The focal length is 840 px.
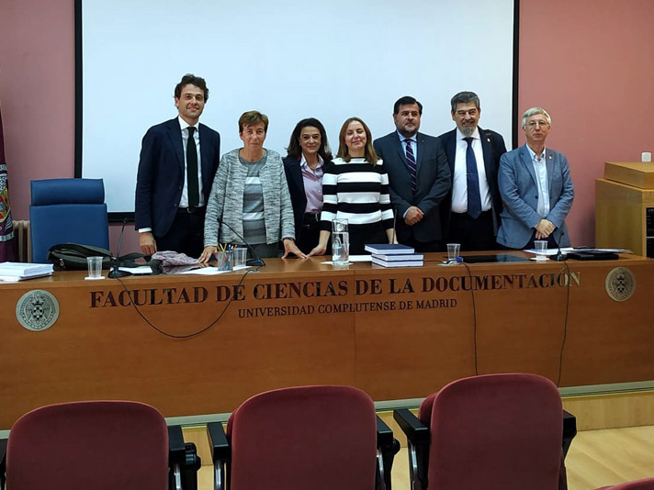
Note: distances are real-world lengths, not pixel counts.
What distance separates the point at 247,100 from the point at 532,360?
2894 millimetres

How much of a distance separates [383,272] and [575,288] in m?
1.05

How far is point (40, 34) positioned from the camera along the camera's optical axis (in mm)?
5805

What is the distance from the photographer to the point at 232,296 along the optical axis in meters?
4.02

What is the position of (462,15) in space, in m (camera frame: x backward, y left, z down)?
(-6.37, -1.04, -1.76)

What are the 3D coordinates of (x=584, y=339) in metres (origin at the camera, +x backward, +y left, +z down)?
(-4.39, -1.36, 0.50)

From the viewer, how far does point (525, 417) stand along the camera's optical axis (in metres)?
2.32

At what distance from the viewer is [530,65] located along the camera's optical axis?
21.5 feet

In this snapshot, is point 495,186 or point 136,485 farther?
point 495,186

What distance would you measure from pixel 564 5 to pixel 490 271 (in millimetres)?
3249

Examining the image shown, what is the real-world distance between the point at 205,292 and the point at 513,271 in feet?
5.10

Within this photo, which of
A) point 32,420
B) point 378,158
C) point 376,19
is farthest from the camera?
point 376,19

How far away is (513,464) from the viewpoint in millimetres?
2356

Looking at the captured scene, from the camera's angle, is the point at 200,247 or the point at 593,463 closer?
the point at 593,463

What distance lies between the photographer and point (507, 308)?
429 centimetres

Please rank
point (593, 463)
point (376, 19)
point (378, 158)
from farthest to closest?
point (376, 19) > point (378, 158) > point (593, 463)

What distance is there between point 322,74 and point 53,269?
266 centimetres

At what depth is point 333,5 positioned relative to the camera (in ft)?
20.2

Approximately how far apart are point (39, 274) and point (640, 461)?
291 centimetres

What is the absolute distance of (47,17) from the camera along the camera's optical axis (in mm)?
5803

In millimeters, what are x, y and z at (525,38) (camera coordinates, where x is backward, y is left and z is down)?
(-6518, -1565, -1631)

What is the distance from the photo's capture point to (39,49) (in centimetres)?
582
